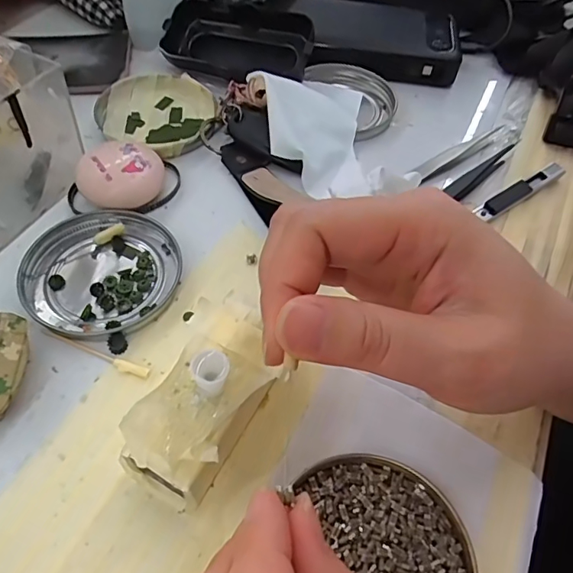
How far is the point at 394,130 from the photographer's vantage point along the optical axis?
35.2 centimetres

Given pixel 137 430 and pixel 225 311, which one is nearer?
pixel 137 430

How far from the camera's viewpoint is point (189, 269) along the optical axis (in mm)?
269

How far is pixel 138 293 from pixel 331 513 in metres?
0.142

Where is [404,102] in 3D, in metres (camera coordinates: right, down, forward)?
(0.087, -0.136, 0.365)

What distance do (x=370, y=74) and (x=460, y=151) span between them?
3.87 inches

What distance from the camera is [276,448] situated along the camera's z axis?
0.213m

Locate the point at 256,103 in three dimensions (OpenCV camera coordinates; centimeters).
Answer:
(-2.0, -11.8, 32.0)

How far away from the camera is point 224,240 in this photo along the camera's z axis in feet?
0.935

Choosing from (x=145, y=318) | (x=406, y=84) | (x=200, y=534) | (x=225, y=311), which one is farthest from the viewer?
(x=406, y=84)

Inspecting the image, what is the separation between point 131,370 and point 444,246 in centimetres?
15.5

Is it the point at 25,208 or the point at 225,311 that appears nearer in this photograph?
the point at 225,311

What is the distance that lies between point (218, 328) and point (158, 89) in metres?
0.223

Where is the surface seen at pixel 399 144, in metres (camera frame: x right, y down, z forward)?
(0.079, -0.099, 0.347)

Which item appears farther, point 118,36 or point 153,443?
point 118,36

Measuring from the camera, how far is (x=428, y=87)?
0.386m

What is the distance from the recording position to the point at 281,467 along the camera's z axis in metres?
0.208

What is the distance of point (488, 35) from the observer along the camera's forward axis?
0.415 m

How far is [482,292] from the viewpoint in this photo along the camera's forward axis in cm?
15.0

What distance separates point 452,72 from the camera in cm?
37.9

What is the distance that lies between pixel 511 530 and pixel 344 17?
1.258 feet

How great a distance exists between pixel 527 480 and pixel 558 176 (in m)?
0.197

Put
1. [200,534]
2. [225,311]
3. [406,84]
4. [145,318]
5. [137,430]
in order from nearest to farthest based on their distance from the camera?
[137,430] < [200,534] < [225,311] < [145,318] < [406,84]
